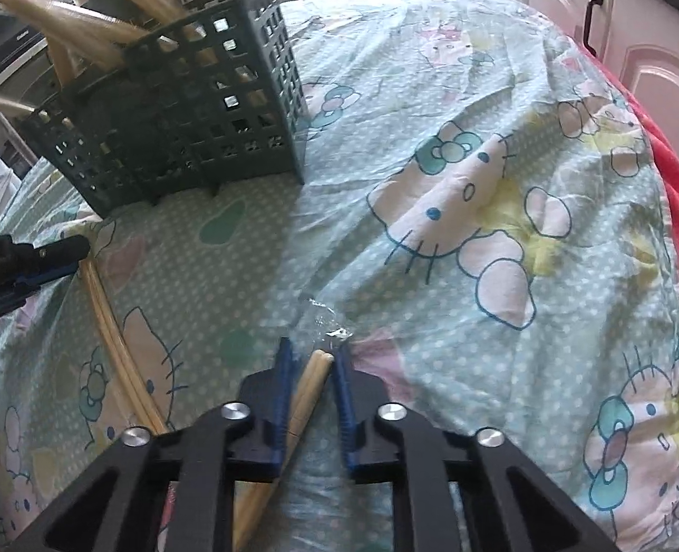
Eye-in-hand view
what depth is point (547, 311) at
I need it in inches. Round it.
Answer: I'd estimate 5 in.
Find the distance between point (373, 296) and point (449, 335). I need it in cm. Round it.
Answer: Somewhere around 3 cm.
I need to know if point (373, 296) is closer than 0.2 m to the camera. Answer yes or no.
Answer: Yes
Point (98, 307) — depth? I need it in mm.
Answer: 155 mm or so.
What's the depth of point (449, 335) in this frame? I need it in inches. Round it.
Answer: Its depth is about 5 in.
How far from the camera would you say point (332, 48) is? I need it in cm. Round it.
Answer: The depth is 26 cm.
